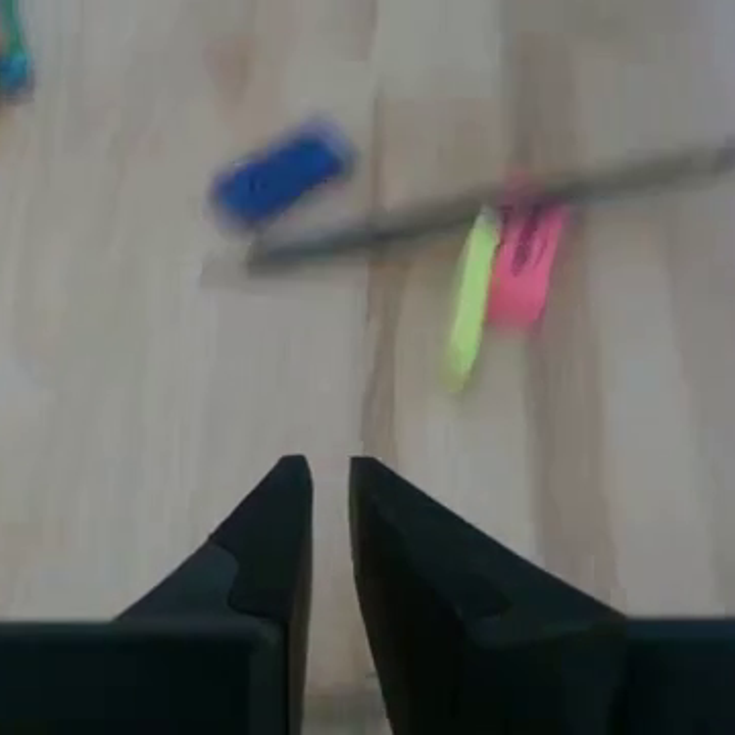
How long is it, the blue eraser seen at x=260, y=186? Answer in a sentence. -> In the real world, the longest dimension of the blue eraser seen at x=260, y=186 is about 1.9 inches.
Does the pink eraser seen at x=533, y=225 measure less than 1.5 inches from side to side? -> Yes.
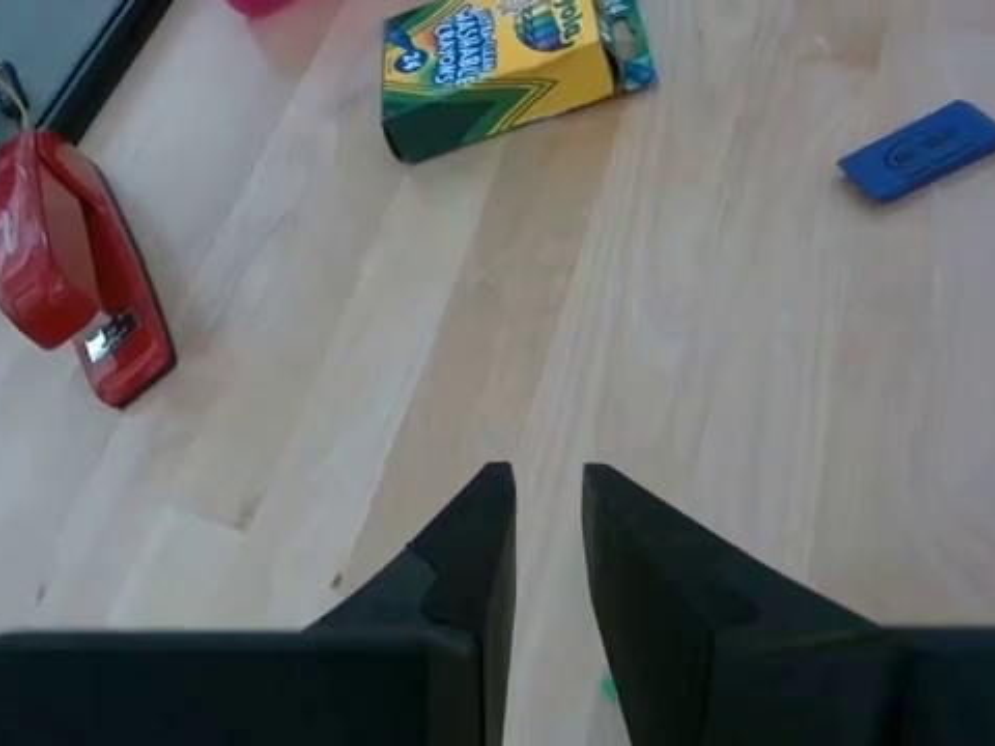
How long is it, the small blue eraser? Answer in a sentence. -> In the real world, the longest dimension of the small blue eraser is about 1.9 inches.
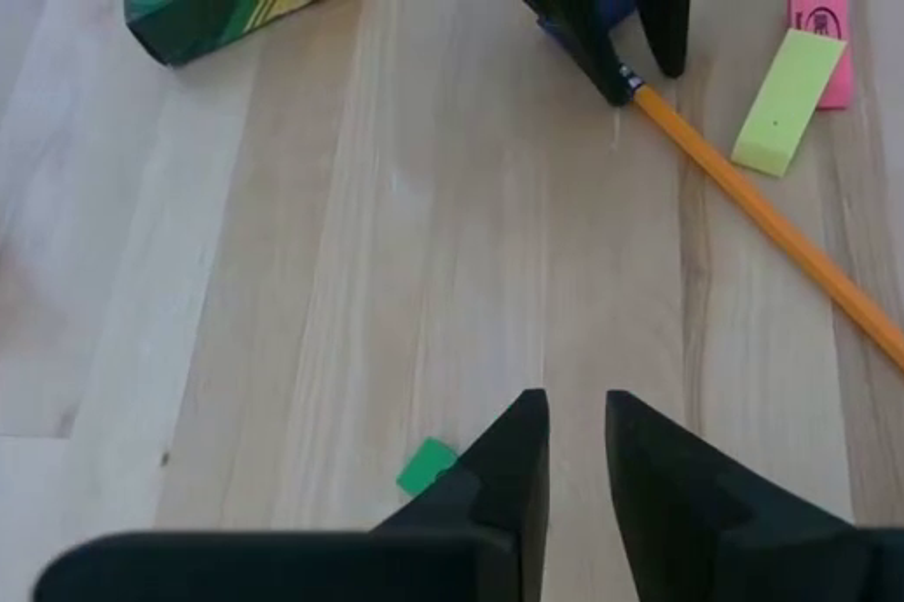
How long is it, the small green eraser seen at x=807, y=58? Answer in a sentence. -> In the real world, the longest dimension of the small green eraser seen at x=807, y=58 is about 1.9 inches.
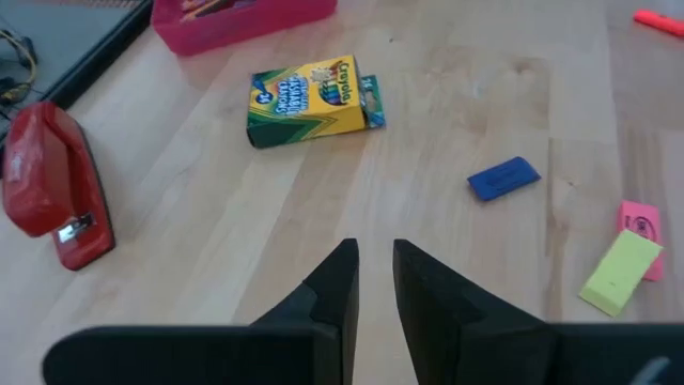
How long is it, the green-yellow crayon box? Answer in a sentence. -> In the real world, the longest dimension of the green-yellow crayon box is about 4.7 inches.
